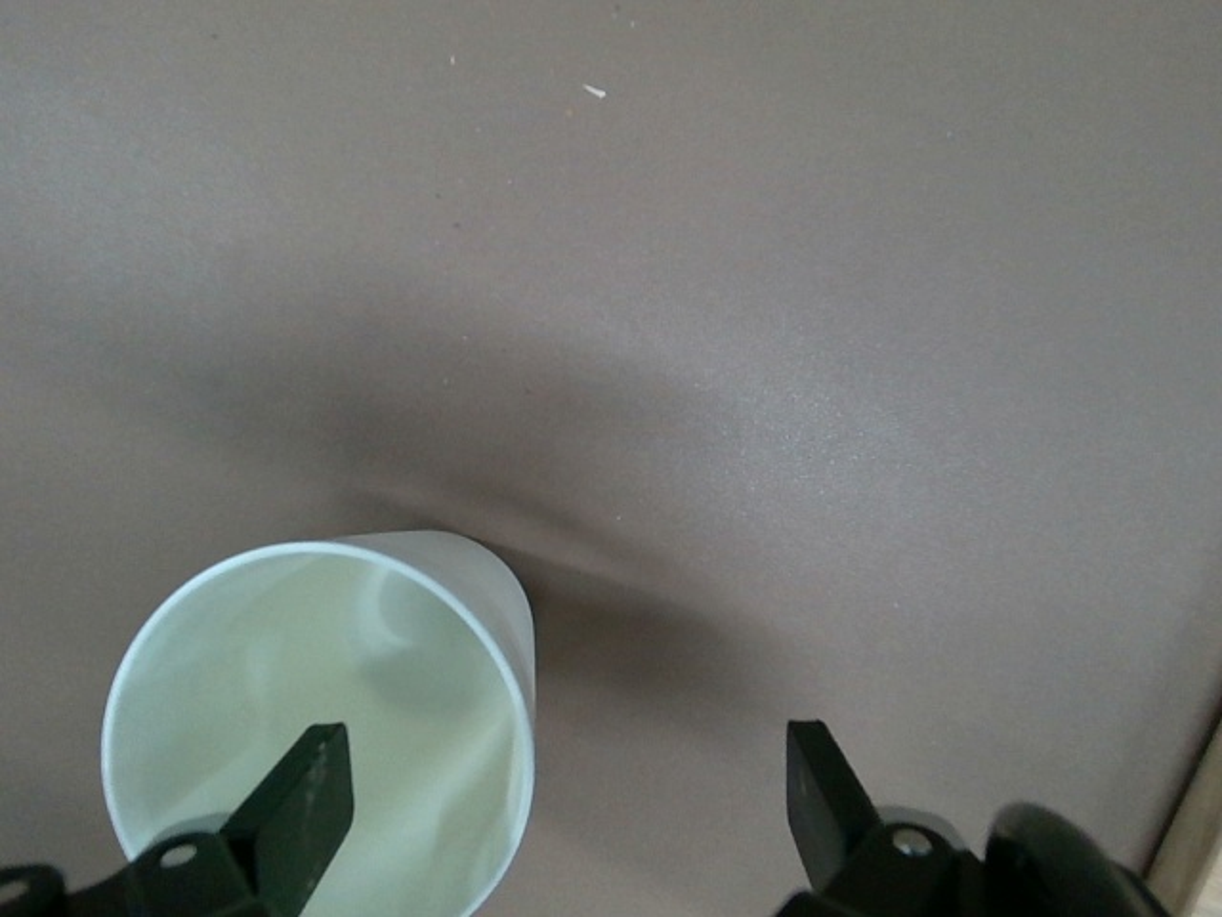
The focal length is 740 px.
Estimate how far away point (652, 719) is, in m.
0.20
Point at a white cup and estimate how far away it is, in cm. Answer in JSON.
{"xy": [396, 635], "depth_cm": 20.3}
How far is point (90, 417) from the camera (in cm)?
20.0
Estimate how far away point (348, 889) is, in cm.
14.0
